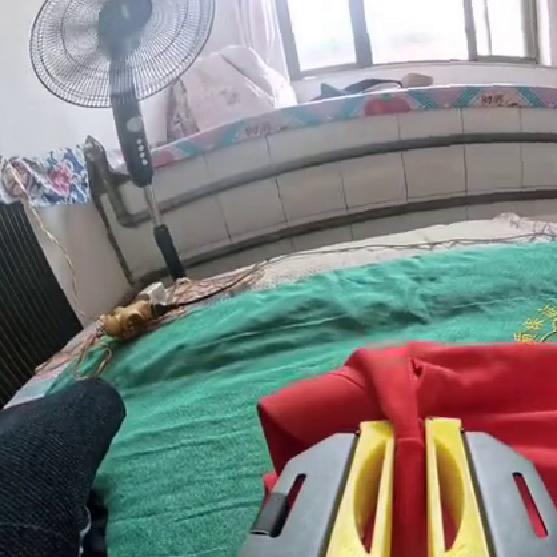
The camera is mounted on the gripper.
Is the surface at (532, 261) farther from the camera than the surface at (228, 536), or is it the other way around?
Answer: surface at (532, 261)
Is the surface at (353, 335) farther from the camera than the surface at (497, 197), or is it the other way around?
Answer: surface at (497, 197)
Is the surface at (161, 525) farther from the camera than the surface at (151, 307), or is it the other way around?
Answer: surface at (151, 307)
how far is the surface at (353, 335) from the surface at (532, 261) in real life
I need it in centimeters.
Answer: 30.2
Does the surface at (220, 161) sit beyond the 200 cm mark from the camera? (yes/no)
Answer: no
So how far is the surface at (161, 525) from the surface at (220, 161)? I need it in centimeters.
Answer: 130.7
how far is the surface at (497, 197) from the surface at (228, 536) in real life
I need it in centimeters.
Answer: 147.7
